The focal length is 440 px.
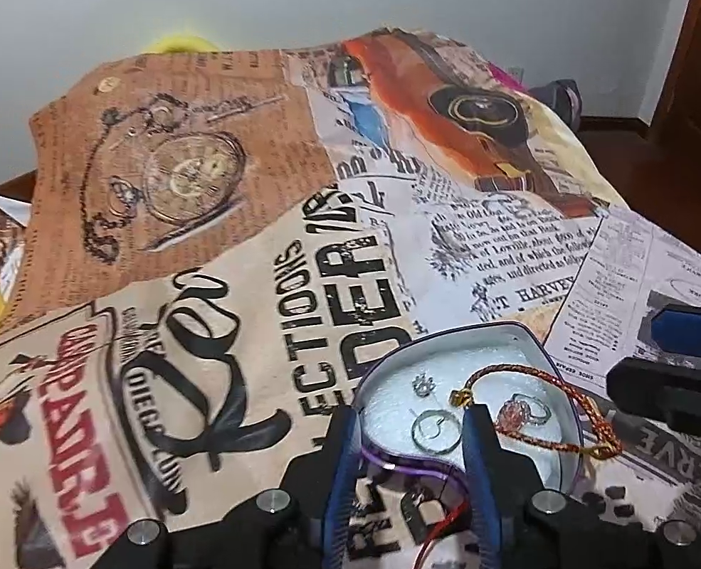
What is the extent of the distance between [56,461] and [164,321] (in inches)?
4.51

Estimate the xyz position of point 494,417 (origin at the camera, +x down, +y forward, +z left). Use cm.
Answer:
(5.8, 17.6, -6.2)

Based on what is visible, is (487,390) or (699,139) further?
(699,139)

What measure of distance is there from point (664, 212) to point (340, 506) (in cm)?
182.4

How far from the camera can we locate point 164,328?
0.258m

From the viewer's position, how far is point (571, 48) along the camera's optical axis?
1.445 metres

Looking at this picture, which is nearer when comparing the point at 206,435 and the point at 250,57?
the point at 206,435

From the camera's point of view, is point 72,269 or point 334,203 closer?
point 334,203

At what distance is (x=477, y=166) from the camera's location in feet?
1.781

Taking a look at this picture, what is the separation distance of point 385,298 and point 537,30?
1.629 m

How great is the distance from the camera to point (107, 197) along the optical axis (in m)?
0.438

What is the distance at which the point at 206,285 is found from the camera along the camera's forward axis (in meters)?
0.305

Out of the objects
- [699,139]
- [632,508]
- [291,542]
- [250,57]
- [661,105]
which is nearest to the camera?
[291,542]

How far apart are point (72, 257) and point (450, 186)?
42.0 centimetres

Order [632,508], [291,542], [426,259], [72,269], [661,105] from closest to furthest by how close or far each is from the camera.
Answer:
[291,542], [632,508], [426,259], [72,269], [661,105]

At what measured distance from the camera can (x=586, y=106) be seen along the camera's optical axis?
168.8 centimetres

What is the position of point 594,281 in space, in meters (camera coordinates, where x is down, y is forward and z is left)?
(-0.004, 0.264, -0.165)

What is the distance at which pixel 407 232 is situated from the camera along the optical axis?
11.43 inches

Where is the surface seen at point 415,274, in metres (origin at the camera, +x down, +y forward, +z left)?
(-0.007, 0.272, -0.040)

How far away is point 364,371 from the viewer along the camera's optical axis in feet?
0.756

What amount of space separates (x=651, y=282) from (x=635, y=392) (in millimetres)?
204

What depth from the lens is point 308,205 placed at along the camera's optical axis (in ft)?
1.278

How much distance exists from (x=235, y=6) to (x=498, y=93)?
3.000 feet
